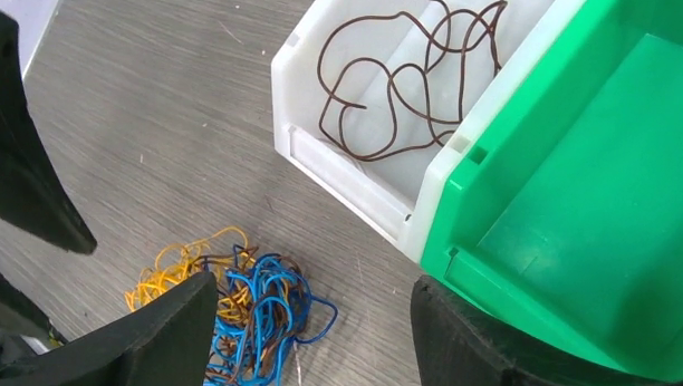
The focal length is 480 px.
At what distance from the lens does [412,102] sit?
309 millimetres

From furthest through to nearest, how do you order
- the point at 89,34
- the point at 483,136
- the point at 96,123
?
the point at 89,34 > the point at 96,123 > the point at 483,136

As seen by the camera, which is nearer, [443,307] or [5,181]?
[443,307]

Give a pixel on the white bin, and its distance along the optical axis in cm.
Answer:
[344, 176], 27.5 cm

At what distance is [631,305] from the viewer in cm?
23.6

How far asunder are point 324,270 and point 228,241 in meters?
0.082

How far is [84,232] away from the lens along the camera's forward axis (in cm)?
23.6

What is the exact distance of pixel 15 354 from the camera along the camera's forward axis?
0.401 m

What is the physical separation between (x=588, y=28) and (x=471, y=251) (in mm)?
107

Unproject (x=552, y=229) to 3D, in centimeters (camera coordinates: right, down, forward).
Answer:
(11.2, 1.9, 25.9)

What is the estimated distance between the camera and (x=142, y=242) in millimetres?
383

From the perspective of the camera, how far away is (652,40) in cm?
26.3

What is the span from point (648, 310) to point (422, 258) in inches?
4.30

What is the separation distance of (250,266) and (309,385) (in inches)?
3.31

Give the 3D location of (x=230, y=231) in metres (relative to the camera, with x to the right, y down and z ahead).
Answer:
(-0.081, 0.028, 0.349)

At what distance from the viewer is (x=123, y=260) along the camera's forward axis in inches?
15.25

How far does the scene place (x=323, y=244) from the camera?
315 mm

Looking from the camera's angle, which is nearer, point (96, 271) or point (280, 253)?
point (280, 253)
